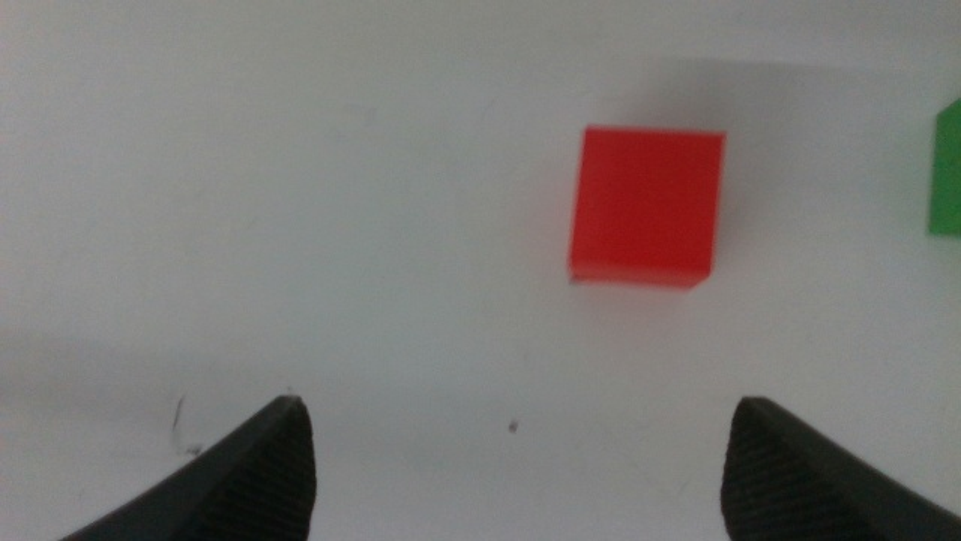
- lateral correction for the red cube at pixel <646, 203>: Right.
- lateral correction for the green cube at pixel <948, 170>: Right.
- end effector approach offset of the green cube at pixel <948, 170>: 16.3 cm.
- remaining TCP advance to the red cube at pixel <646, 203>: 13.7 cm.
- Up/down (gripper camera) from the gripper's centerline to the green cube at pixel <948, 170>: Up.
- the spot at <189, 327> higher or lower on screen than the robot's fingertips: Higher.
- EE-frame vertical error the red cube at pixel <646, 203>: Up: 0.8 cm.
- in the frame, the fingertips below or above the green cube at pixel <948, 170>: Below.
